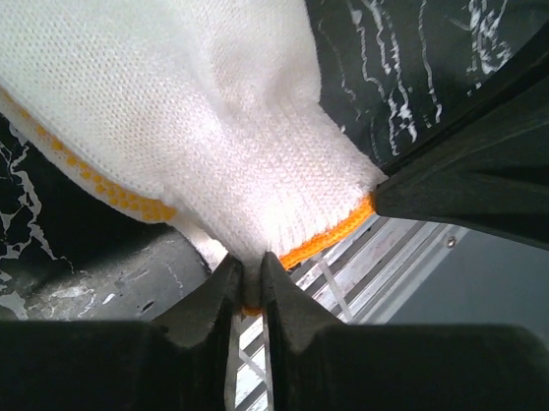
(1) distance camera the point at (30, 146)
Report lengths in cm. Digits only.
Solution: 14
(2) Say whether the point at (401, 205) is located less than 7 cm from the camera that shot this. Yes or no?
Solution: No.
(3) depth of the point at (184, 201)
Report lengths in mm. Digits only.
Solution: 134
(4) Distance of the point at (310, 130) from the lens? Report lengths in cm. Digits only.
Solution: 15
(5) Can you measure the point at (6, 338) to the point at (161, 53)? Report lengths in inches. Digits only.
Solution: 4
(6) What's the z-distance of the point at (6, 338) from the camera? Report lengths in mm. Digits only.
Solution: 32
